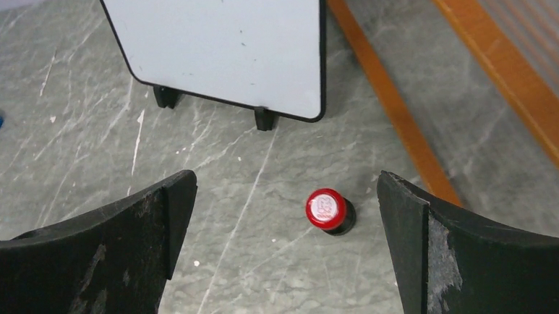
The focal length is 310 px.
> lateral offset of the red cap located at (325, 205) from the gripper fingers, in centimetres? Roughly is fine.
3 to the right
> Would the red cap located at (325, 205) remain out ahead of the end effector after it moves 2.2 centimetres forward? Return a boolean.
True
